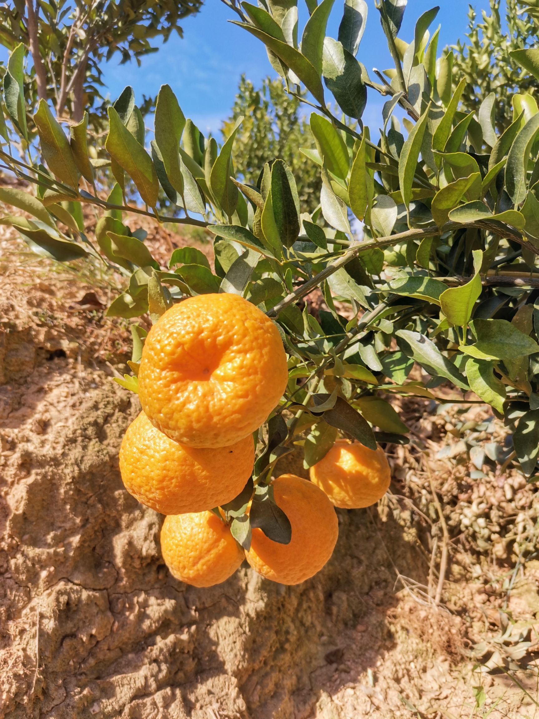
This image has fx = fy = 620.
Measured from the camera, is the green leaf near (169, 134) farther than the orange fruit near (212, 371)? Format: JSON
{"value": true}

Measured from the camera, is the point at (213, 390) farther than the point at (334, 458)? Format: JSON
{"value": false}

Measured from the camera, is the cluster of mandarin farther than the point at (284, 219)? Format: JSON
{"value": false}

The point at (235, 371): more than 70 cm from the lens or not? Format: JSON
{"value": false}

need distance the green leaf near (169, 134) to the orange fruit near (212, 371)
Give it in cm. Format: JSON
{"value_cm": 15.5}

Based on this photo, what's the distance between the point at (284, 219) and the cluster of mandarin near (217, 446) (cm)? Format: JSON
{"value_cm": 14.2}

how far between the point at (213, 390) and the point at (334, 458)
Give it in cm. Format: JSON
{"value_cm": 22.1}

